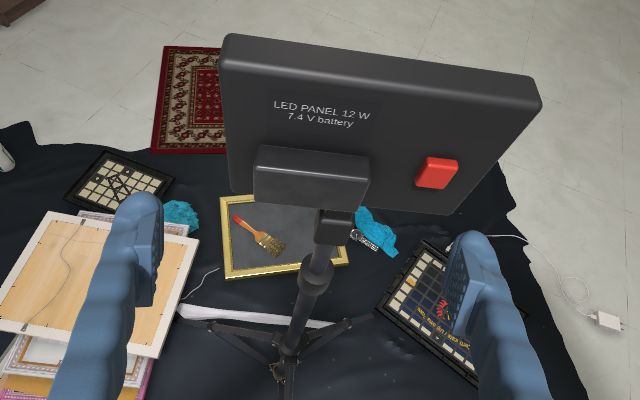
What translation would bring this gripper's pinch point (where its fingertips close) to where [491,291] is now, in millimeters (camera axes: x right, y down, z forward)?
(65, 13, -37)

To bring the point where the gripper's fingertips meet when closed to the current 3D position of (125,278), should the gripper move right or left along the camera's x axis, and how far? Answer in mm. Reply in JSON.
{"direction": "left", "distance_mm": 53}

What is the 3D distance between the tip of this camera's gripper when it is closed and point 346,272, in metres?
1.141

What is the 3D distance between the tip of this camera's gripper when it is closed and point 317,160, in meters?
0.071

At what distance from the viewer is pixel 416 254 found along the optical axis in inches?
53.48

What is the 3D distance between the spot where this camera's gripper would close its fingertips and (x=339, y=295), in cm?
110.8

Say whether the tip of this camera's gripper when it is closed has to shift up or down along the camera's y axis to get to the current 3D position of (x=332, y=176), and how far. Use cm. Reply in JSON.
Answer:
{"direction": "up", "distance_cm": 3.3}

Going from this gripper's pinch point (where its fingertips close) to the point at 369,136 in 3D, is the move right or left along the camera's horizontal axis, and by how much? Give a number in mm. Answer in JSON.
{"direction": "right", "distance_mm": 33}

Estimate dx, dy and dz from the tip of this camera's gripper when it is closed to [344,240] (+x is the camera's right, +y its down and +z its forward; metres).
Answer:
(0.026, 0.016, 0.166)

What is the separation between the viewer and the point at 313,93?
20.1 cm

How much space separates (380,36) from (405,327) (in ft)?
4.734

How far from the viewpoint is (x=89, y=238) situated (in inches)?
44.45

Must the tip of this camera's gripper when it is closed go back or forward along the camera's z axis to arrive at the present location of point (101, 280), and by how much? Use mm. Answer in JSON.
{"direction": "back", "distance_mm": 64}

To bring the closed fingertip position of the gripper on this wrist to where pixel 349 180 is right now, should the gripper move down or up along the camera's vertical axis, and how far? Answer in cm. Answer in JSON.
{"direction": "up", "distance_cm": 3.1}

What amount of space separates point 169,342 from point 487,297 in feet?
3.759

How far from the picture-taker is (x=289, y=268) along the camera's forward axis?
1.248 meters

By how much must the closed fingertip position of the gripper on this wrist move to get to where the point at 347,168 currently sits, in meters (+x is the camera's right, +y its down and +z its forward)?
(0.021, -0.038, 0.057)

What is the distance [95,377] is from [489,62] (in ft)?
7.354

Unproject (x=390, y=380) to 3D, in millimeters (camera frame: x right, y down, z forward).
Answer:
(204, 523, 1136)

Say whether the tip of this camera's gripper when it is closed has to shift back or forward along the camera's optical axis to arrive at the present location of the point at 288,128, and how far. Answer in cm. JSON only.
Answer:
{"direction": "forward", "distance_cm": 4.8}
